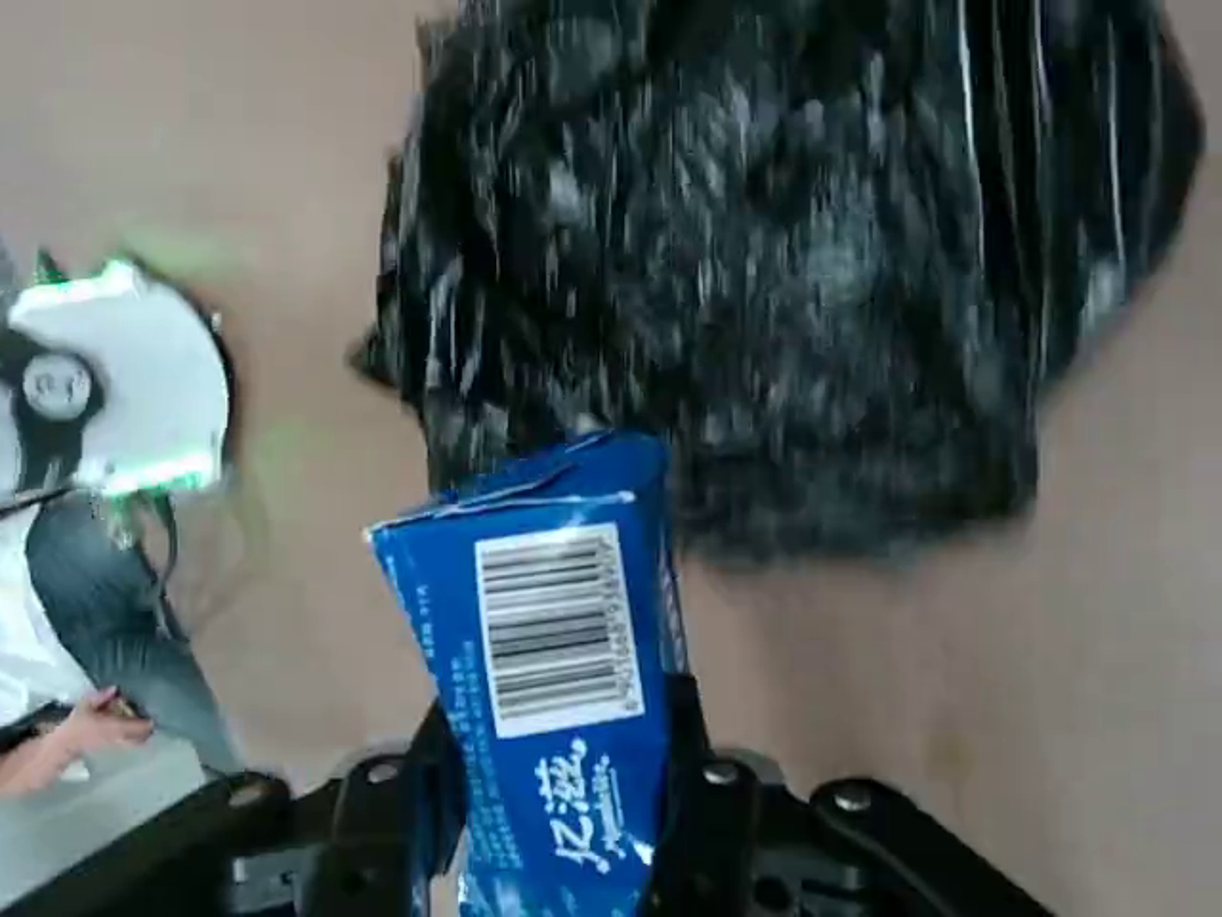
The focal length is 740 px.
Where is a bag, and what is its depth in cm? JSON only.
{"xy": [766, 247], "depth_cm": 34.1}
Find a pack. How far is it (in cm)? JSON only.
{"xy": [545, 671], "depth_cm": 12.2}
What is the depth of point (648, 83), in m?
0.348
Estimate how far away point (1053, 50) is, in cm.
25.7
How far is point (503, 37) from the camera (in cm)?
37.2
